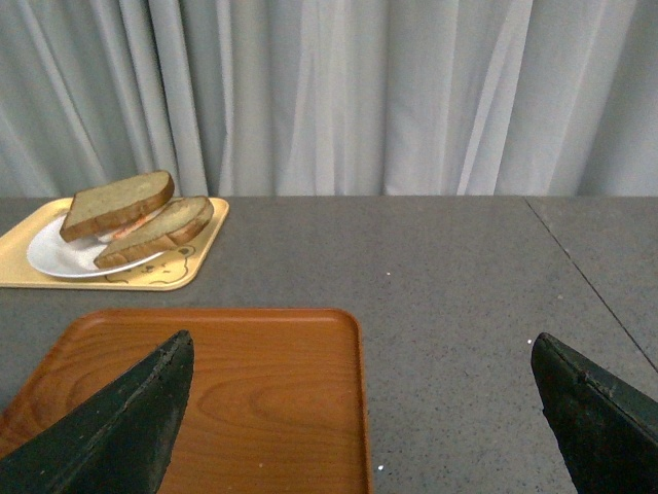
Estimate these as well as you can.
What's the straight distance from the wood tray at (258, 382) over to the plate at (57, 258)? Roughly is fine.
Best guess: 35 cm.
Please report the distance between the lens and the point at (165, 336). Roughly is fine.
I'd say 43 cm.
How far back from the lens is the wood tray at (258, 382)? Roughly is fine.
Depth: 38 cm.
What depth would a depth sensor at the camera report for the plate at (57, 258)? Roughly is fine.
I'd say 53 cm.
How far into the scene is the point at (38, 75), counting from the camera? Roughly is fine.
61 cm or so.
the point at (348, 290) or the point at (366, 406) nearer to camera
Should be the point at (366, 406).
